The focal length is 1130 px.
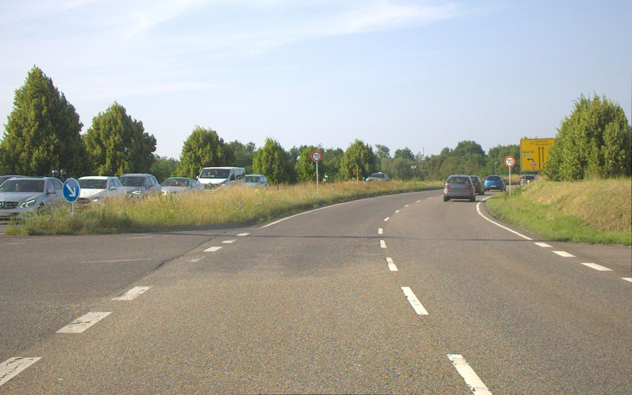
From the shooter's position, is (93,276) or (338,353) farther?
(93,276)

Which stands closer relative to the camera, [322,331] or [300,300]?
[322,331]

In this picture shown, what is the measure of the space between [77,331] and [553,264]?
1150 centimetres

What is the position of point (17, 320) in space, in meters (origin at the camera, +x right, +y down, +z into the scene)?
(-3.09, 1.32, 11.76)

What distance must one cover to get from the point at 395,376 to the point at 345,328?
2.57 meters

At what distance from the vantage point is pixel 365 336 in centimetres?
1083

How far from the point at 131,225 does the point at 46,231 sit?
7.73ft

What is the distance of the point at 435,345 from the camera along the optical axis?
33.7ft

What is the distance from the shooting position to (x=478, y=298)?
14450 millimetres

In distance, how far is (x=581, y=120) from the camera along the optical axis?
75567 millimetres

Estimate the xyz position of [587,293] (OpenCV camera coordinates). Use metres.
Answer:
(3.67, 1.34, 15.15)

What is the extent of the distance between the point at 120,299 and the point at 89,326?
2441 millimetres

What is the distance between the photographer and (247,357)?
375 inches

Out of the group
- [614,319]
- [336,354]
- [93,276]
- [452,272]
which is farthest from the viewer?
[452,272]

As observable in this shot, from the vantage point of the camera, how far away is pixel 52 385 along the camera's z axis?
824 cm

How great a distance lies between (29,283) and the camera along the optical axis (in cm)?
1546

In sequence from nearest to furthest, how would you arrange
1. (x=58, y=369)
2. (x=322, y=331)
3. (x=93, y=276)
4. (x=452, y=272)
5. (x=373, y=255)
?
(x=58, y=369), (x=322, y=331), (x=93, y=276), (x=452, y=272), (x=373, y=255)

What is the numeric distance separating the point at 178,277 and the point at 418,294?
13.1ft

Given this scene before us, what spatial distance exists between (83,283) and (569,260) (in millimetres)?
9748

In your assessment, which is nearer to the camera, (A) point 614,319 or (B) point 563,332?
(B) point 563,332

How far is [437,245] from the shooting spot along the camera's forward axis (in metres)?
25.4

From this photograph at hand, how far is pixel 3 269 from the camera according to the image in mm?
17838

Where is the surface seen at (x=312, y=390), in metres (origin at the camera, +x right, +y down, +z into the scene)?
(-0.01, 1.40, 8.07)
